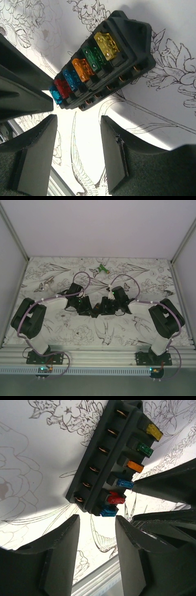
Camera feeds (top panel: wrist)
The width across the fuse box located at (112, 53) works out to 4.6 centimetres.
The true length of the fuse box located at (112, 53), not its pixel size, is 10.1 centimetres.
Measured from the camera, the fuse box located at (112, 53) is 10.3 centimetres away.
